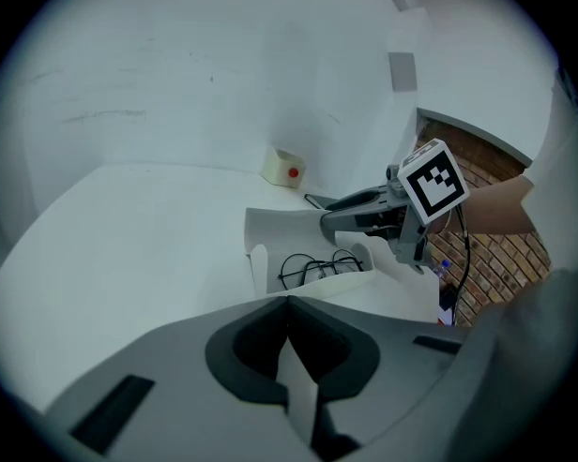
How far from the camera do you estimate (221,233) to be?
18.4 centimetres

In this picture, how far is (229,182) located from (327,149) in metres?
0.471

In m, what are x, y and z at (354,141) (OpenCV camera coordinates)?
(0.342, -0.465, 0.630)

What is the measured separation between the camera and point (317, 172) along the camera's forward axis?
632mm

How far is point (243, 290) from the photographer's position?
0.131m

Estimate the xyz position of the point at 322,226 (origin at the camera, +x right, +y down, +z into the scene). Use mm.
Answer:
(52, -7, 219)

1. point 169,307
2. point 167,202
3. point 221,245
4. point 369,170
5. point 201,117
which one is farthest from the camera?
point 369,170

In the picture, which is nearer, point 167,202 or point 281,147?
point 167,202

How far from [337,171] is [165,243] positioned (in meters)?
0.765

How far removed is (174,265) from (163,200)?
14.9 cm

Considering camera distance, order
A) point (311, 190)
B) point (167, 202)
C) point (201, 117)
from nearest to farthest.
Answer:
point (167, 202) → point (201, 117) → point (311, 190)

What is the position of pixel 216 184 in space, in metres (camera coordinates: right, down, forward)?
(-0.173, -0.112, 0.306)

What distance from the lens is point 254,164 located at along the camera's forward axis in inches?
18.15

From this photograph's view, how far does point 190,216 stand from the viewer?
188 mm

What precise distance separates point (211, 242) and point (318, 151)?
0.583 meters

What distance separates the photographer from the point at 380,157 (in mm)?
703

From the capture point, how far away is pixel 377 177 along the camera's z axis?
2.430ft

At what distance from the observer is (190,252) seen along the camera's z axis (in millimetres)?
140

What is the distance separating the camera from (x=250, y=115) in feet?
1.167

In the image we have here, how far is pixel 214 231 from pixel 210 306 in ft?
0.354

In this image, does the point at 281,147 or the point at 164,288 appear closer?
the point at 164,288

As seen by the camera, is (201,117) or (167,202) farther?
(201,117)

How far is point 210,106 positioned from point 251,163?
22.2 centimetres
